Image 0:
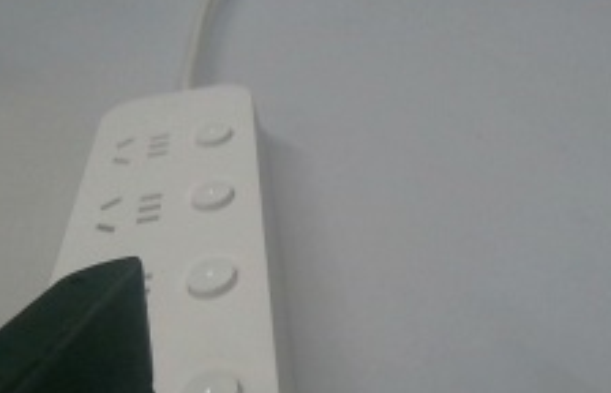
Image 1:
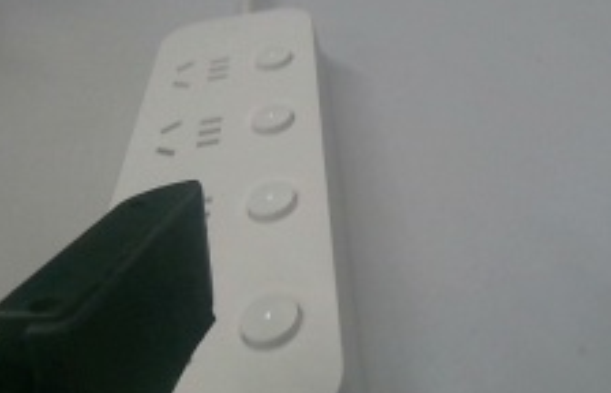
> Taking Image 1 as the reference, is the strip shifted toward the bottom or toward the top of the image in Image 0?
Toward the bottom
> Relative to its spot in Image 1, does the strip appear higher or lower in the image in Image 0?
Lower
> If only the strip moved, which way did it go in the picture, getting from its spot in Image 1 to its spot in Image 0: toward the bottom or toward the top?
Toward the bottom
